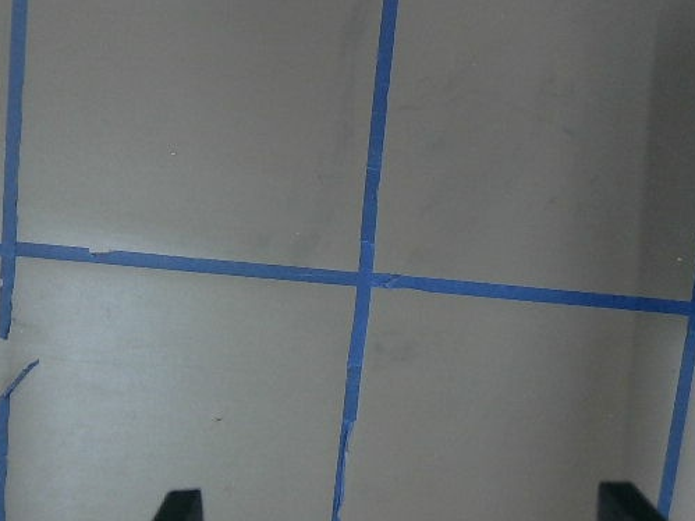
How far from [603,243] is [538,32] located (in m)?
0.152

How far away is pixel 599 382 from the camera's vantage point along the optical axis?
46.9 cm

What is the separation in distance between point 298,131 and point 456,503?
0.293m

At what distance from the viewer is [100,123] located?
0.440 metres

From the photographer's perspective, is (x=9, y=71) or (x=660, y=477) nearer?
(x=9, y=71)

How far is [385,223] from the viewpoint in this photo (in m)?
0.452

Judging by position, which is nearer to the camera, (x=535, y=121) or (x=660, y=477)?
(x=535, y=121)

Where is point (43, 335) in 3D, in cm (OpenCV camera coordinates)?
(-21.4, 5.3, 45.6)

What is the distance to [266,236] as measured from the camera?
1.481 feet

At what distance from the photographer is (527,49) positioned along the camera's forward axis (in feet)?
1.446

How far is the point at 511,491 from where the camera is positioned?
47.7cm

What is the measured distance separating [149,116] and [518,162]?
25.5cm

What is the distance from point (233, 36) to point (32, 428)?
310mm

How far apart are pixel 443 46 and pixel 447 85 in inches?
1.02

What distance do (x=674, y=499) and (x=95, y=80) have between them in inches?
20.19

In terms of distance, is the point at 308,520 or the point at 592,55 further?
the point at 308,520

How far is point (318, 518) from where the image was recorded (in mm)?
476

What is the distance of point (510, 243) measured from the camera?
1.494ft

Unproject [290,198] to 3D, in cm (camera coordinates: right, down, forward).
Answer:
(-3.9, -4.3, 44.9)

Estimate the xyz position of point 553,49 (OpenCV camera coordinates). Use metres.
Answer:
(0.140, -0.143, 0.441)

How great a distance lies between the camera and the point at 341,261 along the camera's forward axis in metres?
0.454
